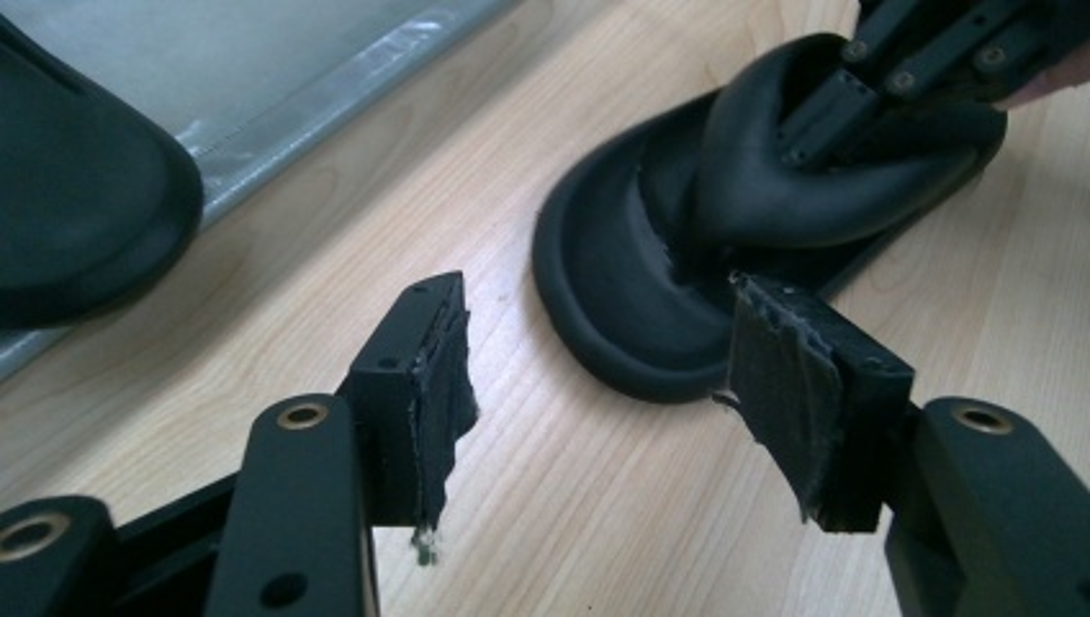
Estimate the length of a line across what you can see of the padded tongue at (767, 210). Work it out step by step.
Physical size ≈ 10.5 cm
Edge pixels: (679, 105), (831, 286)
Size in pixels = √((831 - 679)² + (286 - 105)²) = 236 px
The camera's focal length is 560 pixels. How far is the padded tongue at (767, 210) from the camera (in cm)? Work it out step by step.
Distance from the camera = focal length × physical size / size in pixels = 560 × 10.5 / 236 = 24.9 cm
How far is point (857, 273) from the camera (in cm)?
25.2
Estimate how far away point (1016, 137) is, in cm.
31.7
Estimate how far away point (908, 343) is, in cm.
23.8
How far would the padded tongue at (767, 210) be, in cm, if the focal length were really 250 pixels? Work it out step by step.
Distance from the camera = focal length × physical size / size in pixels = 250 × 10.5 / 236 = 11.1 cm
